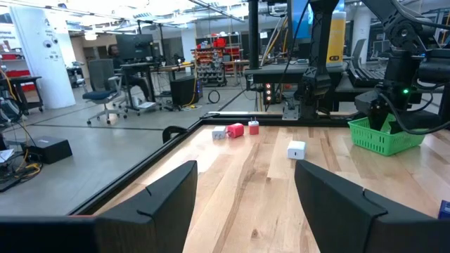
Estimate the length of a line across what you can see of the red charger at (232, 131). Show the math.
True size: about 5.1 cm
Edges: (227, 133), (243, 128)
Apparent size = sqrt((243 - 227)^2 + (133 - 128)^2) = 17 px
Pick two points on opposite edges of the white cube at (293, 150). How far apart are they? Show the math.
True size: about 3.8 cm
Edges: (287, 150), (305, 150)
Apparent size = 305 - 287 = 18 px
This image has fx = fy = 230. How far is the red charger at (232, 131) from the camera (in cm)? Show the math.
Distance = focal length * true size / apparent size = 230 * 5.1 / 17 = 69.0 cm
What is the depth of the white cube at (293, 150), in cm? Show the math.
Distance = focal length * true size / apparent size = 230 * 3.8 / 18 = 48.6 cm
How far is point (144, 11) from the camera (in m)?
4.627
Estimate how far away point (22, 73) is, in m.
4.919
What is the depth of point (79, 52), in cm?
514.2
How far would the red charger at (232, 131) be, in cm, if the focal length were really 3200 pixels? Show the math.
Distance = focal length * true size / apparent size = 3200 * 5.1 / 17 = 960.0 cm
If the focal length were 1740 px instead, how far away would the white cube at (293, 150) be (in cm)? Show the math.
Distance = focal length * true size / apparent size = 1740 * 3.8 / 18 = 367.3 cm
